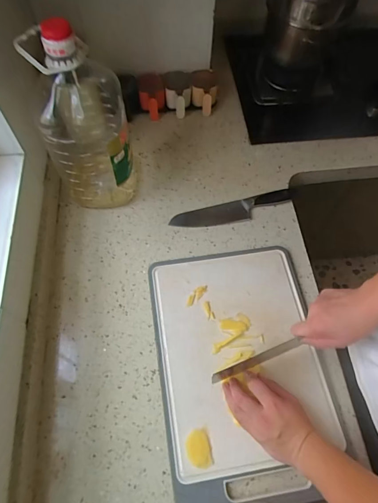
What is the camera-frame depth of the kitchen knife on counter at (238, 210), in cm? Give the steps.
Opposite edges: (169, 225), (292, 196)
Actual span parallel to the image plane ≈ 27.6 cm
Span in pixels = √((292 − 169)² + (225 − 196)²) = 126 px
Focal length ≈ 340 px
Depth = focal length × actual span / span in pixels = 340 × 27.6 / 126 = 74.5 cm
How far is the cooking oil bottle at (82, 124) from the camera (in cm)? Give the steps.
Opposite edges: (53, 18), (109, 208)
Actual span parallel to the image plane ≈ 36.9 cm
Span in pixels = √((109 − 53)² + (208 − 18)²) = 198 px
Depth = focal length × actual span / span in pixels = 340 × 36.9 / 198 = 63.4 cm
